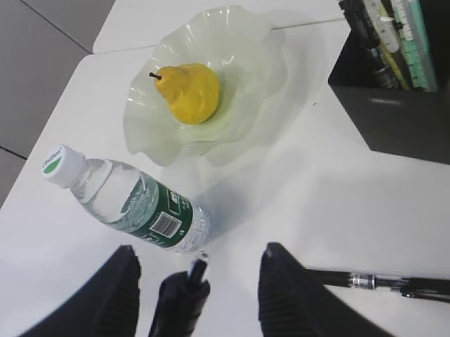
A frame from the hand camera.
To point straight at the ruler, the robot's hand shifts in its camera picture up.
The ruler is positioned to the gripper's right.
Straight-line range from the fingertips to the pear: 34.9 cm.
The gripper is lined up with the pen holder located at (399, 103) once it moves 13.3 cm to the right and 1.1 cm up.
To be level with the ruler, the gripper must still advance 18.8 cm.
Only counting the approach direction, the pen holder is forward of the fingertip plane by 14.2 cm.
